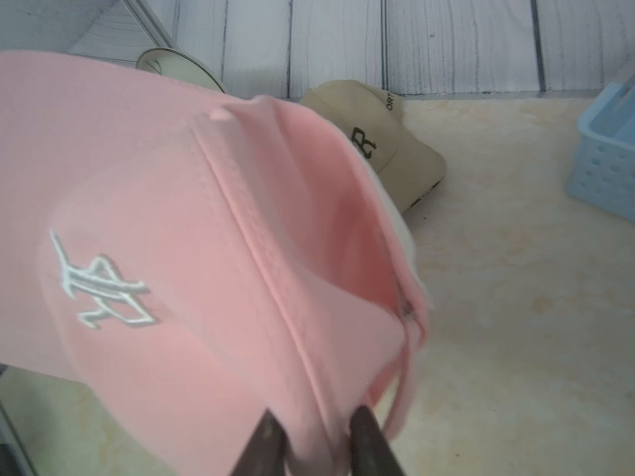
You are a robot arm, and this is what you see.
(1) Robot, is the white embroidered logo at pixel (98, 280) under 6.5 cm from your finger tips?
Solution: no
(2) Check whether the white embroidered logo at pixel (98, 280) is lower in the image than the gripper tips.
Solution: no
